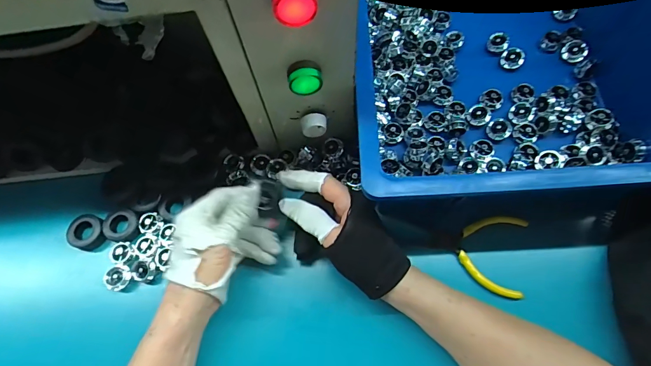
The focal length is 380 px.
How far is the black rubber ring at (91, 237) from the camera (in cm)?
40.8
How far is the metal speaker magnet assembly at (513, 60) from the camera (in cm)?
44.9
